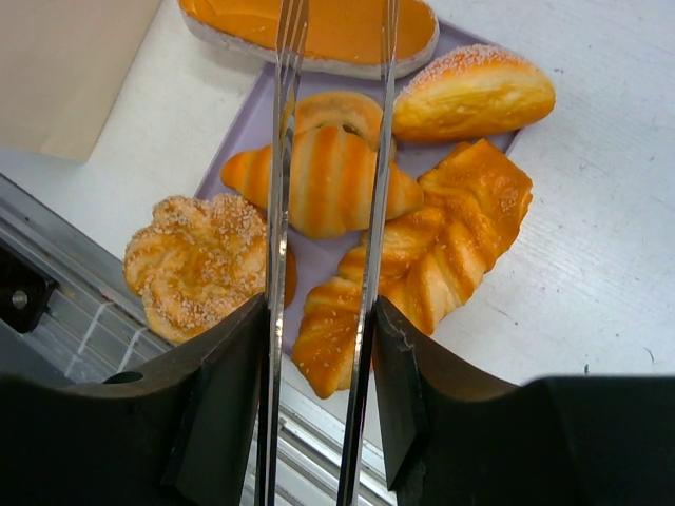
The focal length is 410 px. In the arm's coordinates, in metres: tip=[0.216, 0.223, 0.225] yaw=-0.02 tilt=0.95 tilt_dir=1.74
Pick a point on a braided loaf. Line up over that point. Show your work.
Braided loaf: pixel (443, 253)
Spot straight below the gripper: (385, 288)
Offset right in the image ≈ 0.043 m
Offset up in the image ≈ 0.026 m
Image right, in the arm's axes = (cos(yaw), sin(yaw)) = (cos(-0.02), sin(-0.02)) = (1.000, -0.020)
Image up, in the arm's axes = (-sin(yaw), cos(yaw)) = (0.020, 1.000)
Move = offset right × image right + offset up × image up = 0.043 × (1.000, -0.020) + 0.026 × (0.020, 1.000) = (0.044, 0.025) m
Goal = tip + move = (0.216, 0.223) + (0.044, 0.025) = (0.260, 0.248) m
Distance to move = √(0.044² + 0.025²) = 0.051 m
Lined up to begin with (within 0.02 m)? 0.051 ≥ 0.02, so no
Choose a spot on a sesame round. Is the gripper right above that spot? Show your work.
Sesame round: pixel (195, 264)
Spot straight below the gripper: (385, 288)
Offset right in the image ≈ -0.146 m
Offset up in the image ≈ 0.017 m
Image right, in the arm's axes = (cos(yaw), sin(yaw)) = (cos(-0.02), sin(-0.02)) = (1.000, -0.020)
Image up, in the arm's axes = (-sin(yaw), cos(yaw)) = (0.020, 1.000)
Move = offset right × image right + offset up × image up = -0.146 × (1.000, -0.020) + 0.017 × (0.020, 1.000) = (-0.146, 0.020) m
Goal = tip + move = (0.216, 0.223) + (-0.146, 0.020) = (0.070, 0.243) m
Distance to move = √((-0.146)² + 0.020²) = 0.147 m
Lined up (within 0.02 m)? 0.147 ≥ 0.02, so no
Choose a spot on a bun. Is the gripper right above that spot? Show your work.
Bun: pixel (475, 94)
Spot straight below the gripper: (385, 288)
Offset right in the image ≈ 0.064 m
Offset up in the image ≈ 0.133 m
Image right, in the arm's axes = (cos(yaw), sin(yaw)) = (cos(-0.02), sin(-0.02)) = (1.000, -0.020)
Image up, in the arm's axes = (-sin(yaw), cos(yaw)) = (0.020, 1.000)
Move = offset right × image right + offset up × image up = 0.064 × (1.000, -0.020) + 0.133 × (0.020, 1.000) = (0.067, 0.132) m
Goal = tip + move = (0.216, 0.223) + (0.067, 0.132) = (0.283, 0.355) m
Distance to move = √(0.067² + 0.132²) = 0.148 m
Lined up (within 0.02 m)? 0.148 ≥ 0.02, so no
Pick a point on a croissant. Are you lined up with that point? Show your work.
Croissant: pixel (321, 180)
Spot straight below the gripper: (385, 288)
Offset right in the image ≈ -0.035 m
Offset up in the image ≈ 0.072 m
Image right, in the arm's axes = (cos(yaw), sin(yaw)) = (cos(-0.02), sin(-0.02)) = (1.000, -0.020)
Image up, in the arm's axes = (-sin(yaw), cos(yaw)) = (0.020, 1.000)
Move = offset right × image right + offset up × image up = -0.035 × (1.000, -0.020) + 0.072 × (0.020, 1.000) = (-0.034, 0.073) m
Goal = tip + move = (0.216, 0.223) + (-0.034, 0.073) = (0.182, 0.296) m
Distance to move = √((-0.034)² + 0.073²) = 0.081 m
Lined up (within 0.02 m)? 0.081 ≥ 0.02, so no
